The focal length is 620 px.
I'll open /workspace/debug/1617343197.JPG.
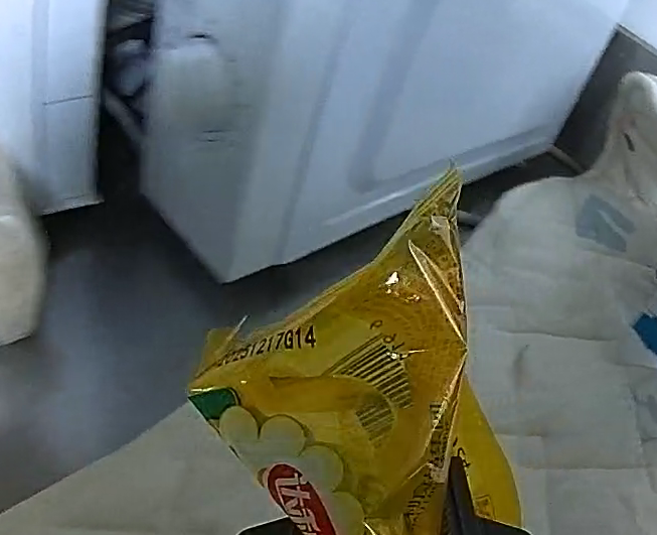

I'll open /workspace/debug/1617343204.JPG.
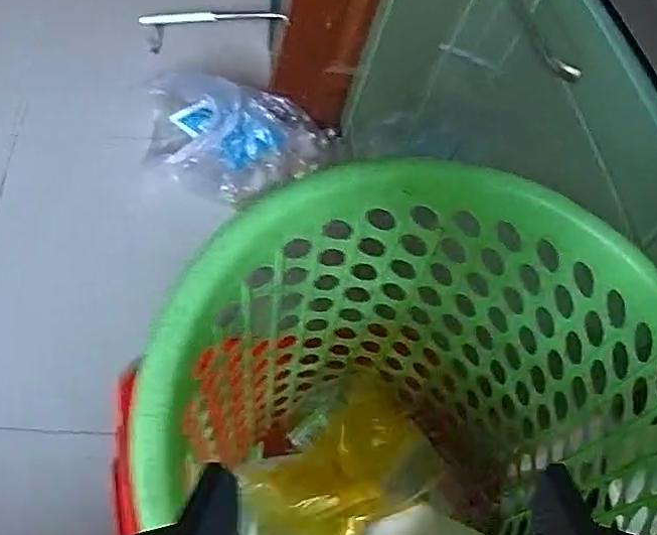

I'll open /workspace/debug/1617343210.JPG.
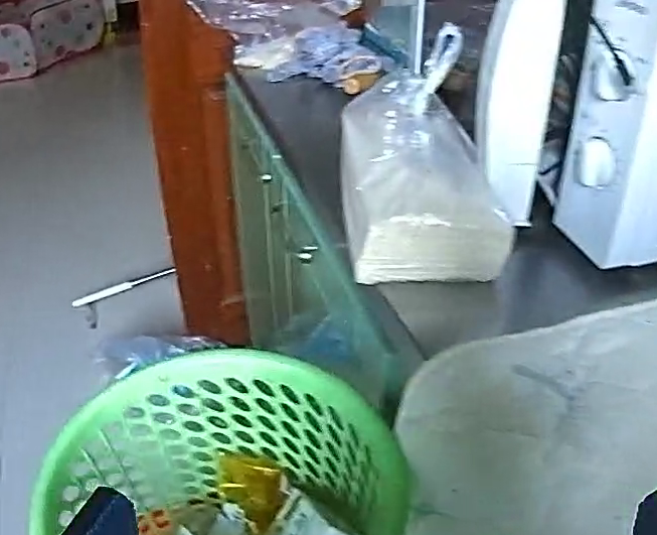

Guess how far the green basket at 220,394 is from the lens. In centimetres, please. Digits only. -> 51.1
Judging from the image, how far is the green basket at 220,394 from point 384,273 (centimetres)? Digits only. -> 17.3
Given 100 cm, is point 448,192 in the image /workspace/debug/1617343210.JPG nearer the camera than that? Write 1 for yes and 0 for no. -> 1
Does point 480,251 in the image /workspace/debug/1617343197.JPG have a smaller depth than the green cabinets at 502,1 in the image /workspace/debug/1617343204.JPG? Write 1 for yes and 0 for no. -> 1
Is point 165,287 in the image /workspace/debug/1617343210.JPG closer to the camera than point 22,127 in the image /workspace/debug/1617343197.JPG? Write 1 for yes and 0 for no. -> 0
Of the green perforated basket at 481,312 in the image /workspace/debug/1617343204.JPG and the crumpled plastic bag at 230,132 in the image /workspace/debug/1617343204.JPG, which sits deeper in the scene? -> crumpled plastic bag
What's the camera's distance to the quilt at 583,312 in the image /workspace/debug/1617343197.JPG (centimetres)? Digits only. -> 32.1
